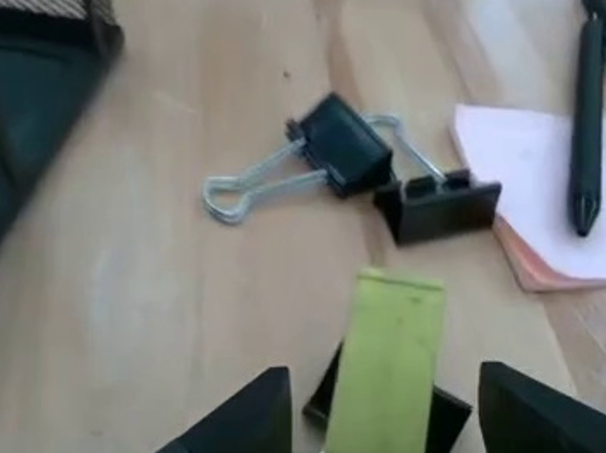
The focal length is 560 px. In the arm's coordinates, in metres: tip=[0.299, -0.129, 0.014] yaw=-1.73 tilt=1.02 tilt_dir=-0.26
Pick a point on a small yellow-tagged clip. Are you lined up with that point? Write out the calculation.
Small yellow-tagged clip: pixel (380, 392)
Spot straight below the gripper: (379, 385)
Gap right in the image ≈ 0.000 m
Gap up in the image ≈ -0.001 m
Image right, in the arm's axes = (cos(yaw), sin(yaw)) = (cos(-1.73), sin(-1.73)) = (-0.159, -0.987)
Image up, in the arm's axes = (-sin(yaw), cos(yaw)) = (0.987, -0.159)
Move = gap right × image right + gap up × image up = 0.000 × (-0.159, -0.987) + (-0.001) × (0.987, -0.159) = (-0.001, 0.000) m
New position = tip + move = (0.299, -0.129) + (-0.001, 0.000) = (0.298, -0.129) m
Length of the move = √((-0.001)² + 0.000²) = 0.001 m
Lined up (within 0.02 m)? 0.001 < 0.02, so yes
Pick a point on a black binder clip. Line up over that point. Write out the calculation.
Black binder clip: pixel (333, 143)
Spot straight below the gripper: (379, 385)
Gap right in the image ≈ -0.007 m
Gap up in the image ≈ 0.085 m
Image right, in the arm's axes = (cos(yaw), sin(yaw)) = (cos(-1.73), sin(-1.73)) = (-0.159, -0.987)
Image up, in the arm's axes = (-sin(yaw), cos(yaw)) = (0.987, -0.159)
Move = gap right × image right + gap up × image up = -0.007 × (-0.159, -0.987) + 0.085 × (0.987, -0.159) = (0.085, -0.007) m
New position = tip + move = (0.299, -0.129) + (0.085, -0.007) = (0.384, -0.136) m
Length of the move = √(0.085² + (-0.007)²) = 0.085 m
Lined up before the move (within 0.02 m)? 0.085 ≥ 0.02, so no
